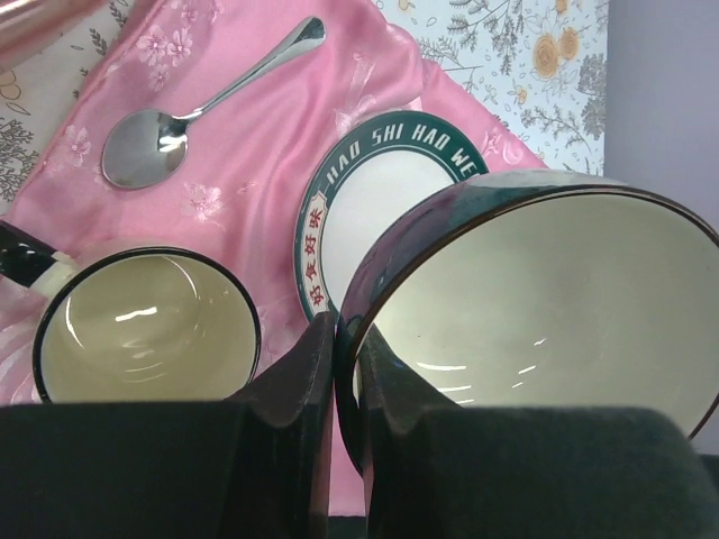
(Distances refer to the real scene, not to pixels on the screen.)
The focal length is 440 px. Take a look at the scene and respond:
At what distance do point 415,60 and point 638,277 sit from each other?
217 millimetres

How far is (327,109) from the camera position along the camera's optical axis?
29.3 cm

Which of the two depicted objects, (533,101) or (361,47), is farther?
(533,101)

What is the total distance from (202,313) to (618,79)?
1.717 feet

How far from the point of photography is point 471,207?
0.108 meters

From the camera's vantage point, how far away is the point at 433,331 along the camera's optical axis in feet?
0.536

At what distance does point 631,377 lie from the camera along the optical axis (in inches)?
5.86

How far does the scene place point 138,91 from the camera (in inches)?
8.89

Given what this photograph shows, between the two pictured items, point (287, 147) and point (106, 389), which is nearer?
point (106, 389)

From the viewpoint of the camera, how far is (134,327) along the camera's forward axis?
248 mm

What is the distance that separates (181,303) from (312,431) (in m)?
0.206

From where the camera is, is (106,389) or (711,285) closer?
(711,285)

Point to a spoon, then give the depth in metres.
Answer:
[169, 129], 0.239 metres

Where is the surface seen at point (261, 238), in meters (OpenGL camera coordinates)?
(-0.057, 0.022, -0.280)

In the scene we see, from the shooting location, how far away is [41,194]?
20.7 cm

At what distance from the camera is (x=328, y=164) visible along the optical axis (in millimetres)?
286

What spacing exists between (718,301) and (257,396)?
5.21 inches

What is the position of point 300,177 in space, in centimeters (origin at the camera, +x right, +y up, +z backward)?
(-3.3, 6.2, -28.6)
